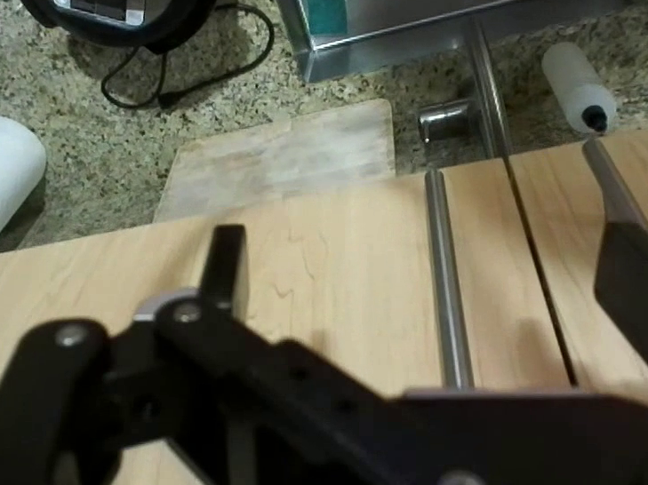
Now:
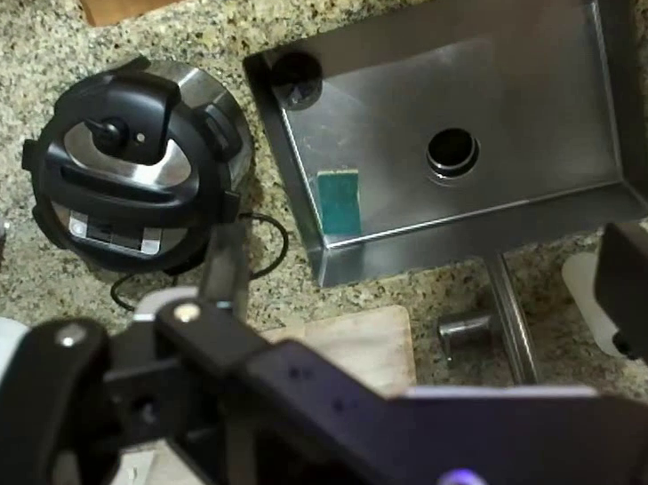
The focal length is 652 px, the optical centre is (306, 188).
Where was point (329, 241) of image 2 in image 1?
[316, 42]
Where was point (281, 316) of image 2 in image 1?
[268, 111]
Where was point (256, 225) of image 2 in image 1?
[241, 16]
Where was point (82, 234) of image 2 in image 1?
[66, 4]
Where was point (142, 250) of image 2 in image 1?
[127, 20]
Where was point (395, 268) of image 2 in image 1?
[379, 63]
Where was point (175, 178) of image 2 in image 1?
out of view
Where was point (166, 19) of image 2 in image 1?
out of view
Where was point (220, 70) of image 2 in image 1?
out of view
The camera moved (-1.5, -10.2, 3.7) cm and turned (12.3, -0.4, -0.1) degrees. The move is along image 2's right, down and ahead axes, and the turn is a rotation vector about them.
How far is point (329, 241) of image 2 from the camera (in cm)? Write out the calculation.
In image 1: (316, 42)
Lens distortion: small
Corrected for the turn = (316, 42) rotated by (-12.3, 0.4, 0.1) degrees = (320, 184)
Shift in y = 184 - 241 = -57 px
Pixels from centre = 184 - 188 = -4 px
Depth = (focal length * move down - pixels from centre * move ahead) / shift = (652 * (-10.2) - (-4) * 3.7) / (-57) = (-6650.4 - (-14.8)) / (-57) = -6635.6 / (-57) = 116.4 cm
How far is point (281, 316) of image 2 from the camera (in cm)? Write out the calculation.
In image 1: (268, 111)
Lens distortion: small
Corrected for the turn = (268, 111) rotated by (-12.3, 0.4, 0.1) degrees = (273, 251)
Shift in y = 251 - 316 = -65 px
Pixels from centre = 251 - 188 = 63 px
Depth = (focal length * move down - pixels from centre * move ahead) / shift = (652 * (-10.2) - 63 * 3.7) / (-65) = (-6650.4 - 233.1) / (-65) = -6883.5 / (-65) = 105.9 cm
